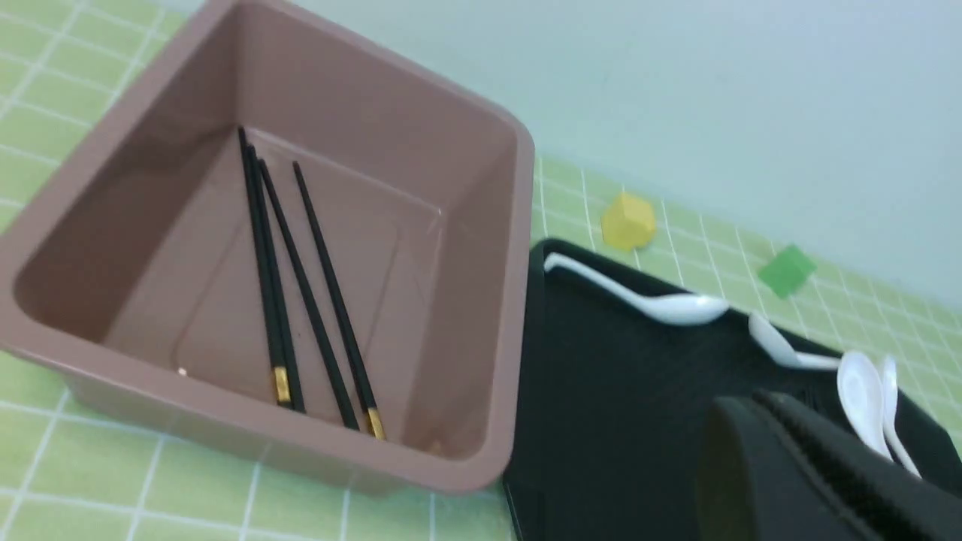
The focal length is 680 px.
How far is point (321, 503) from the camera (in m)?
0.352
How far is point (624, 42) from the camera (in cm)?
58.5
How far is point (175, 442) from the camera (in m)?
0.337
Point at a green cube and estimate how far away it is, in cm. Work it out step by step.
Location: (790, 269)
Edges: (770, 288), (803, 254)
Size in the image = sqrt((803 - 770)^2 + (288 - 254)^2) = 47 px
Actual size ≈ 4.6 cm
Depth = focal length * actual size / size in the image = 680 * 4.6 / 47 = 66.6 cm
